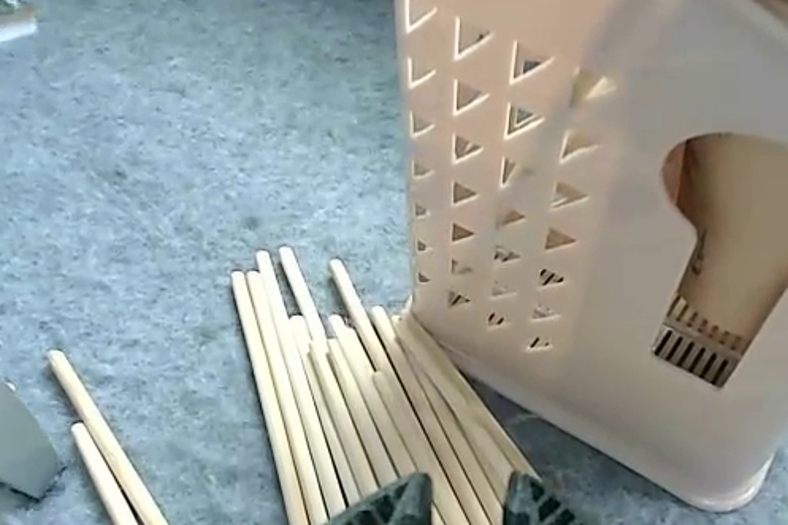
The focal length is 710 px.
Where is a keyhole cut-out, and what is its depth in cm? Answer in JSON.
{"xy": [777, 216], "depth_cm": 16.0}
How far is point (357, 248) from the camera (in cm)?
30.3
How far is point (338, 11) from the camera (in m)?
0.414
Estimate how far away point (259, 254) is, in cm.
29.1
